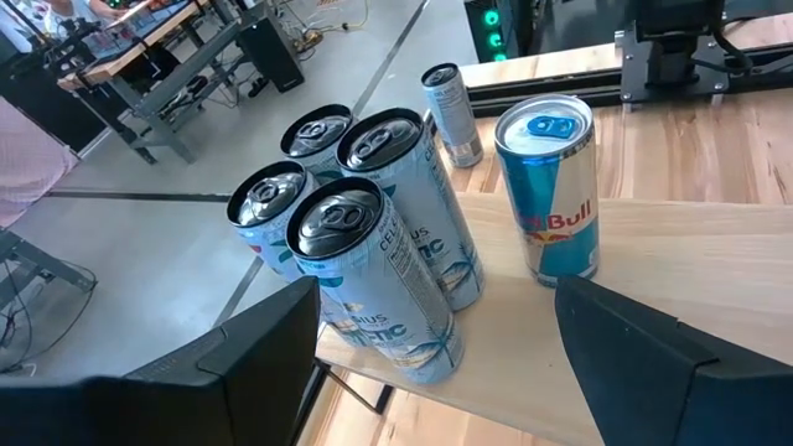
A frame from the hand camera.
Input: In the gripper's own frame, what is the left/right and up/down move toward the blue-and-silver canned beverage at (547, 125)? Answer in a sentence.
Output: The in-plane displacement between the gripper axis and the blue-and-silver canned beverage at (547, 125) amounts to 7.2 cm to the right and 3.2 cm up.
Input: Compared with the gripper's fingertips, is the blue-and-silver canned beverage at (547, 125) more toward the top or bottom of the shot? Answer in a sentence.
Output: The blue-and-silver canned beverage at (547, 125) is nearer the top of the shot than the gripper's fingertips.
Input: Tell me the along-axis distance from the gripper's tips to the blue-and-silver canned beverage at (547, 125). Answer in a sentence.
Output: Along where the gripper points, the separation between its tips and the blue-and-silver canned beverage at (547, 125) is 13.3 cm.
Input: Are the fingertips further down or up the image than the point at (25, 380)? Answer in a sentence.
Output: In the image, the fingertips appear further up.
